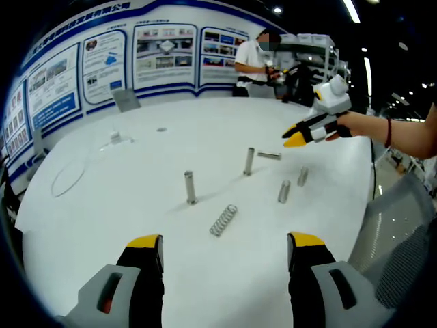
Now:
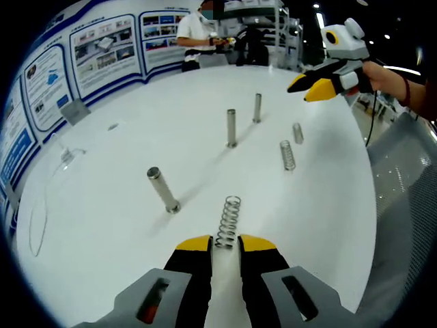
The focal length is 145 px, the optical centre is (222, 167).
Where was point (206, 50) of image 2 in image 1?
[258, 80]
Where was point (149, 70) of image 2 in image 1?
[202, 84]
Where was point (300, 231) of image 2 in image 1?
[270, 245]
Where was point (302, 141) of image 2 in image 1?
[304, 184]
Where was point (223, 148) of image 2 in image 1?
[240, 174]
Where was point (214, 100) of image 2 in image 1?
[249, 133]
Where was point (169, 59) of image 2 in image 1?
[223, 78]
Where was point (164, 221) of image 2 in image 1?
[182, 209]
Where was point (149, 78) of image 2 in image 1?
[200, 92]
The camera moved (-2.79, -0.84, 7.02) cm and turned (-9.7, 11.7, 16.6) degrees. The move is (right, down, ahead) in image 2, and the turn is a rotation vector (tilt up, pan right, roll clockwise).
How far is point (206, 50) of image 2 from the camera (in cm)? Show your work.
Same point in image 1: (258, 80)
Lens distortion: too large to triangulate
Depth by eye: about 112.9 cm
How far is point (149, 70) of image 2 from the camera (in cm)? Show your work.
Same point in image 1: (202, 84)
Lens distortion: too large to triangulate
Depth by eye: about 162.7 cm
